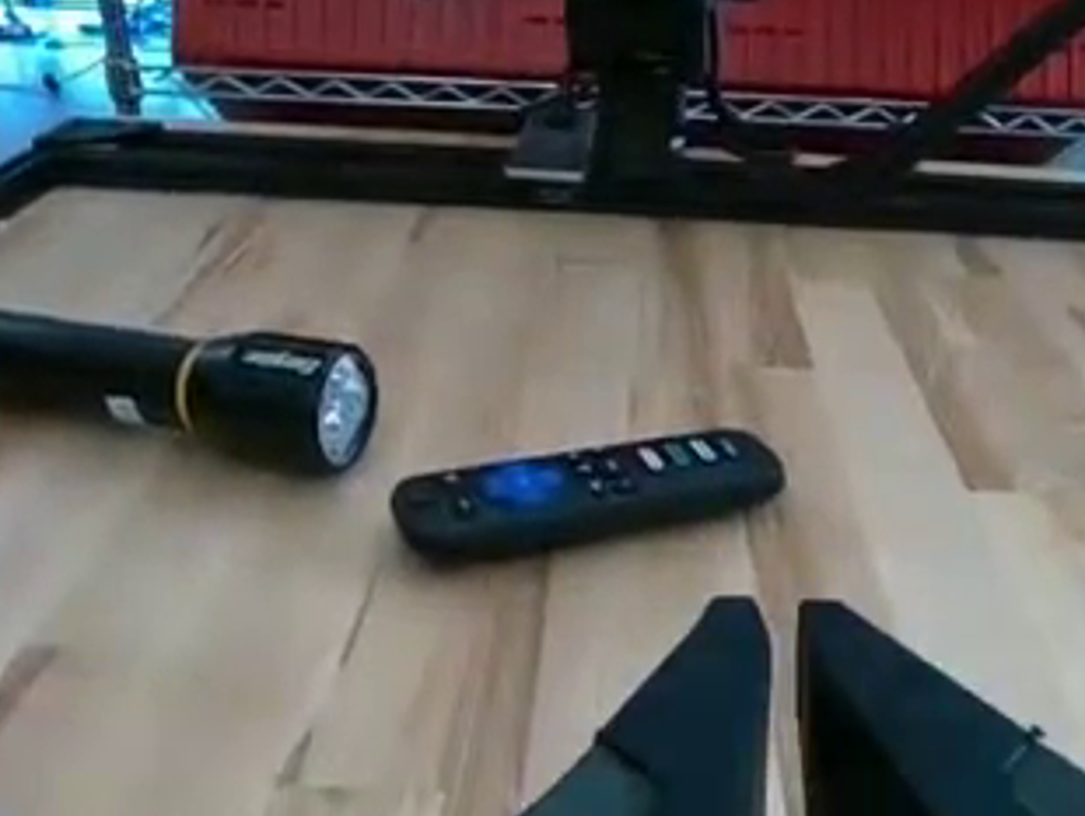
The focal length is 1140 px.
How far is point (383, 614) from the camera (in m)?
0.321
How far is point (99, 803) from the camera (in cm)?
25.5
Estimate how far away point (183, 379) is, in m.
0.391
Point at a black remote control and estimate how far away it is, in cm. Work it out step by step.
Pixel: (593, 492)
Edge pixels: (399, 526), (779, 465)
Apparent size = sqrt((779 - 399)^2 + (526 - 465)^2) = 385 px
Actual size ≈ 12.9 cm
Distance from the camera = focal length * actual size / apparent size = 1140 * 12.9 / 385 = 38.2 cm
